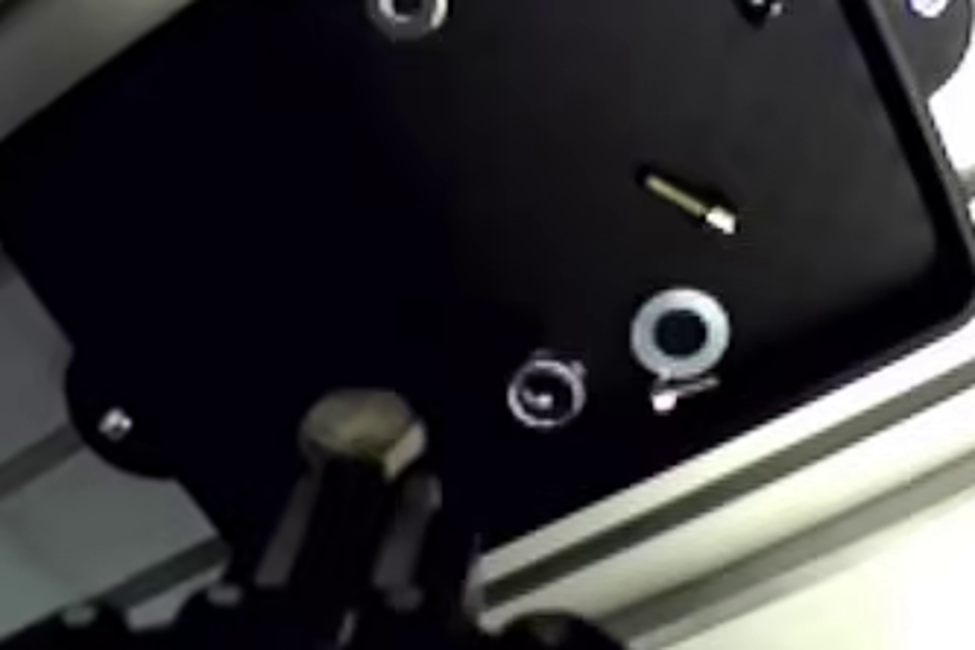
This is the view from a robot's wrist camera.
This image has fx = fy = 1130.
Determine the physical width of the washer at (695, 305).
Answer: 0.9 in
Distance between the black tray at (320, 206) and the washer at (695, 305) please
[A] 3.6 in
[B] 2.3 in
Answer: A
